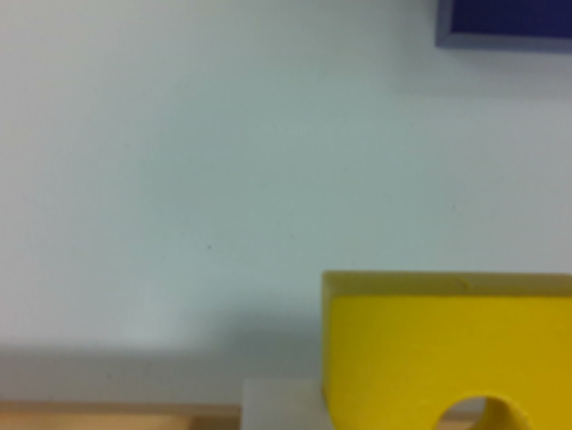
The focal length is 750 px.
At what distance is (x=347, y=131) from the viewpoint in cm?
27.8

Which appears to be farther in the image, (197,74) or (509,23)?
(197,74)

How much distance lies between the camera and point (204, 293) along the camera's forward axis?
11.05 inches

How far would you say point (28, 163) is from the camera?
0.903 ft

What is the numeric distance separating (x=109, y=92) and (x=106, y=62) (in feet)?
0.035

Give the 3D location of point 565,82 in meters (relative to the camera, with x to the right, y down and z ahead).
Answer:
(0.103, -0.049, 0.279)

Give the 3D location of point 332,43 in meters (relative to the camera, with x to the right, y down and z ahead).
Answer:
(0.017, -0.063, 0.276)

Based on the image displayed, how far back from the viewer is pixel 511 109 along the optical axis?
0.279 meters

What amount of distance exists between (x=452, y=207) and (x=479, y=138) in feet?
0.090

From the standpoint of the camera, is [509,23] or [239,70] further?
[239,70]

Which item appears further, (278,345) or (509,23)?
(278,345)

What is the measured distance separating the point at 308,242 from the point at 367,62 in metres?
0.070

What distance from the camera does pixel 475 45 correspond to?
26.8cm

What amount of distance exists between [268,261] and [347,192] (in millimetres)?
39

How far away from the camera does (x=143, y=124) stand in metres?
0.275

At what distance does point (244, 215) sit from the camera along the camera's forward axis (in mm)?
279

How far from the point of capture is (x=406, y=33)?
0.906ft

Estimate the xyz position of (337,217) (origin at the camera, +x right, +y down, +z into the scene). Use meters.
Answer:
(0.019, 0.001, 0.280)

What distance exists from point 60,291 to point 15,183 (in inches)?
1.68

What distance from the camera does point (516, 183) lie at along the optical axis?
11.08 inches
